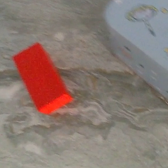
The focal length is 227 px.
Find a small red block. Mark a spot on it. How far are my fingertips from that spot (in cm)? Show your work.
Where the fingertips would meet: at (102, 139), depth ≈ 9.3 cm
Small red block: at (42, 79), depth ≈ 20.3 cm
Forward = object depth − fingertip depth = 20.3 − 9.3 = 11.0 cm
Right of the fingertips ≈ -5.1 cm
Down from the fingertips ≈ -1.3 cm
Straight-line distance = √(forward² + right² + down²) = √(11.0² + (-5.1)² + (-1.3)²) = 12.2 cm
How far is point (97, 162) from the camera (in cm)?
20.2
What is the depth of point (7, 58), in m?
0.243
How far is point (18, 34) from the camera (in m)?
0.252
